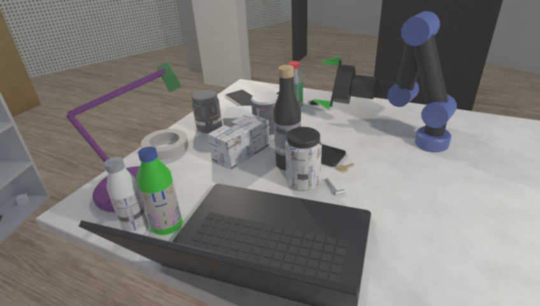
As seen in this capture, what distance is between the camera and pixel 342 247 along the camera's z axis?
1.957ft

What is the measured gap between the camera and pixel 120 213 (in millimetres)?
626

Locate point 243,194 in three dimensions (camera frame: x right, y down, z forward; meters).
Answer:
(-0.054, 0.085, 0.727)

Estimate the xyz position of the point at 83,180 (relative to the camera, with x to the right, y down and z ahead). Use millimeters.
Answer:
(-1012, 150, 1941)

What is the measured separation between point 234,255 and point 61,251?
1.258m

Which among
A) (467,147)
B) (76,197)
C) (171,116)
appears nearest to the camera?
(76,197)

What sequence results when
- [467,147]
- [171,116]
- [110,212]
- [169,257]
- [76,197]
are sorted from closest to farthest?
[169,257] < [110,212] < [76,197] < [467,147] < [171,116]

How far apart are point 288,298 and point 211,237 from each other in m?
0.178

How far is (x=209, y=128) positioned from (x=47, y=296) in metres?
0.961

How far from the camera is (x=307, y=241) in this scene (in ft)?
2.001

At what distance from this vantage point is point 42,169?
6.750 ft

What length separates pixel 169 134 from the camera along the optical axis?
94.8cm

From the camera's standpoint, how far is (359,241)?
0.607 m

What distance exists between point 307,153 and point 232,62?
227.3 cm

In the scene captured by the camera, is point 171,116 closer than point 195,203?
No

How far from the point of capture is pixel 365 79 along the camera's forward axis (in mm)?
939

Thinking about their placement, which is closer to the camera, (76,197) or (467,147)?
(76,197)

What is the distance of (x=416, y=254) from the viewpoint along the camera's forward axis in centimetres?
59.2

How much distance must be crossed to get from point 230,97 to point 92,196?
54.7cm

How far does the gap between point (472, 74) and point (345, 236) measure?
184.8cm

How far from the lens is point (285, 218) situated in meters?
0.663

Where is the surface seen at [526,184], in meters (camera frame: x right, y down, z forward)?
(0.524, 0.064, 0.730)
